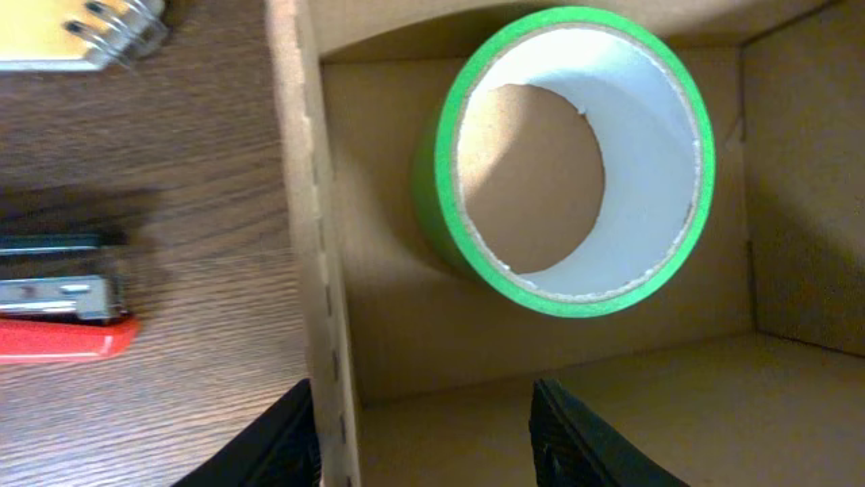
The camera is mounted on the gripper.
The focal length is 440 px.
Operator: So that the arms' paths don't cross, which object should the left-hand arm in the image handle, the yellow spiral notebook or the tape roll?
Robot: The yellow spiral notebook
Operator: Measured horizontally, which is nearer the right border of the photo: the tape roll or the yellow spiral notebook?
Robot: The tape roll
